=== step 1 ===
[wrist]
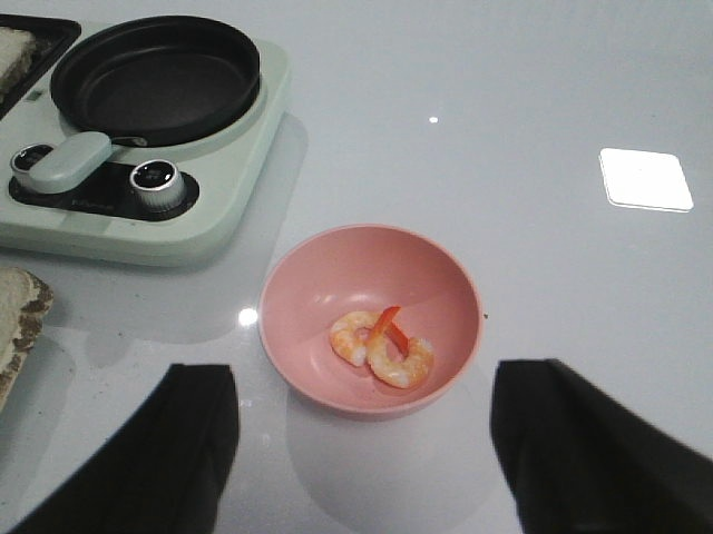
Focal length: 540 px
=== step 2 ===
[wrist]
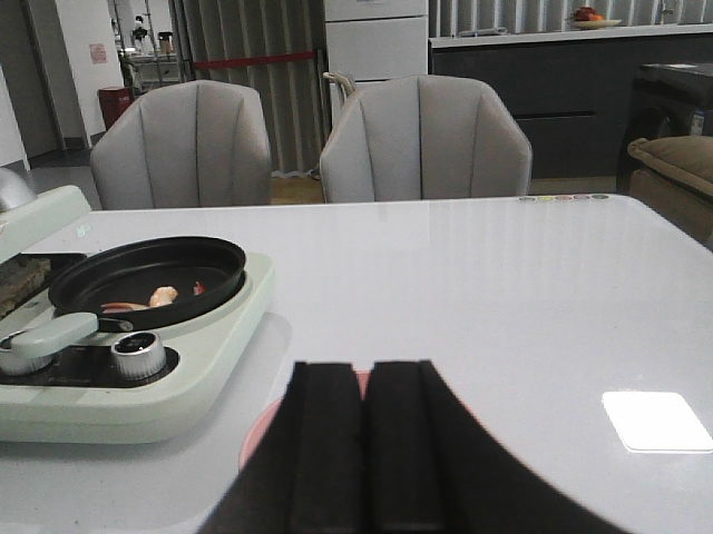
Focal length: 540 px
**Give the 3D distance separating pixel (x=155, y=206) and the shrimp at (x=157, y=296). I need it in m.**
1.132

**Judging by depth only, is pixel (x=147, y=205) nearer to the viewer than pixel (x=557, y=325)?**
no

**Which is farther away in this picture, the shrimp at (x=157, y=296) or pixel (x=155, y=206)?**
pixel (x=155, y=206)

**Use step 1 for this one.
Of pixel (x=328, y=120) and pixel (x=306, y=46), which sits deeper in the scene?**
pixel (x=306, y=46)

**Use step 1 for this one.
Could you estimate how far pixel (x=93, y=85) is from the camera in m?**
0.471

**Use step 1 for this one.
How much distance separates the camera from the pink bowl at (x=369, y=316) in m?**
0.375

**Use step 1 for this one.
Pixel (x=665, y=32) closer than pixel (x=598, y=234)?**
no

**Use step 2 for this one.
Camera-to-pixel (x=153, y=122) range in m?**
1.474

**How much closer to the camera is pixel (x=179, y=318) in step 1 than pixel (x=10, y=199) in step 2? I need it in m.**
0.069

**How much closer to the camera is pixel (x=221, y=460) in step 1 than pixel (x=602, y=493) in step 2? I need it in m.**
0.235

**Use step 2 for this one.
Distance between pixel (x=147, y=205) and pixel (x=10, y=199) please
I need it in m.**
1.099

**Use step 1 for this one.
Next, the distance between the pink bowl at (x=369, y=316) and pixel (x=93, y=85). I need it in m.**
0.316

